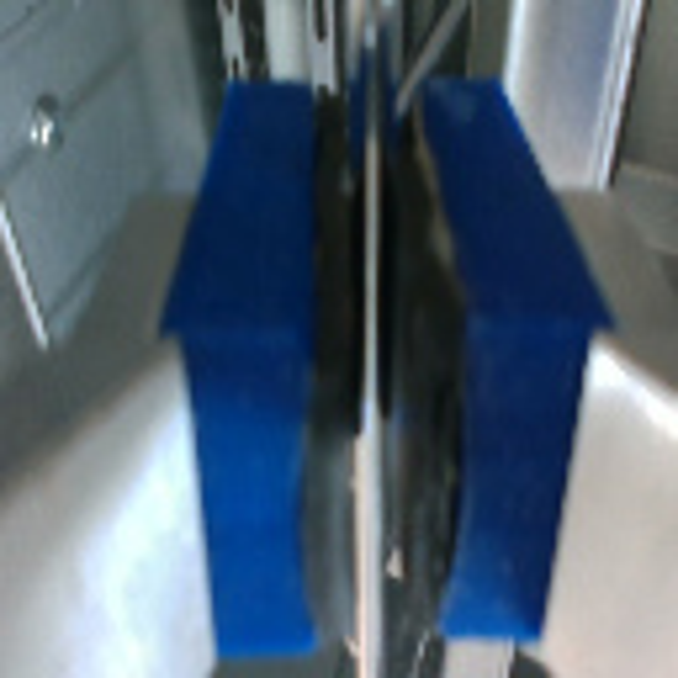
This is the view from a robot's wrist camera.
<question>Which is closest to the camera between the surface at x=325, y=76 and the surface at x=34, y=241?</question>
<answer>surface at x=34, y=241</answer>
<question>Distance from the surface at x=66, y=203 to the surface at x=50, y=66? (Unit: centimeters)</question>
<answer>2.0</answer>
<question>What is the distance between the surface at x=66, y=129 and the surface at x=135, y=119, measured point to point? (Unit: centimeters)</question>
<answer>1.9</answer>
<question>Now determine: the surface at x=50, y=66 or the surface at x=135, y=119, which is farther from the camera?</question>
<answer>surface at x=135, y=119</answer>
<question>So is the surface at x=66, y=129 further from the camera than 10 centimeters, would you say?</question>
<answer>Yes.</answer>
